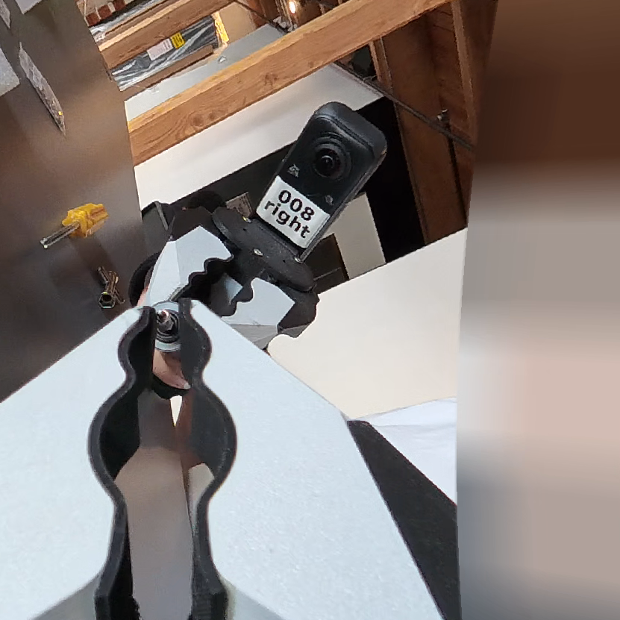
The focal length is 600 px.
Operator: At what distance from the camera does the spot at <36, 282> appear? Reply in plain English.
Robot: Its depth is about 0.253 m.
Operator: By what amount is the spot at <262, 360> deeper than the spot at <76, 465>? Reply in plain English.
Robot: Estimated 0.031 m.
Operator: What's the depth to the spot at <139, 606>? Reply in plain English.
Robot: Roughly 0.208 m from the viewpoint.
Operator: distance from the spot at <262, 360> to the spot at <139, 606>? Reply in plain English.
Robot: About 0.151 m, straight-line.
Operator: Measure the spot at <36, 282> to the spot at <76, 465>, straight line. Reply in plain English.
Robot: ~0.199 m
